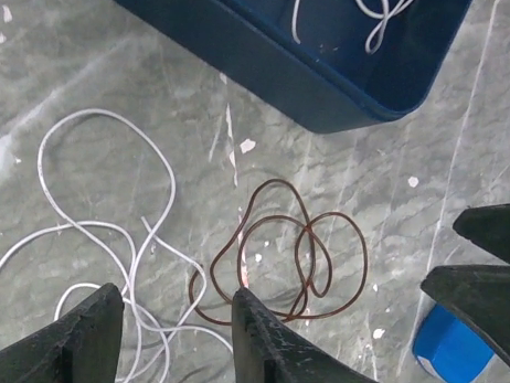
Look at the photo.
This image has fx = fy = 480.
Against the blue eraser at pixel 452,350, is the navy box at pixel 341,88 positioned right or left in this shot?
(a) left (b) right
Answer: (a) left
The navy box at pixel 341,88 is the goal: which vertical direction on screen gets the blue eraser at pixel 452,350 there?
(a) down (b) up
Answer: (b) up
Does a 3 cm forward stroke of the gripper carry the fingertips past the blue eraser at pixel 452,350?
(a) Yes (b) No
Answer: (b) No
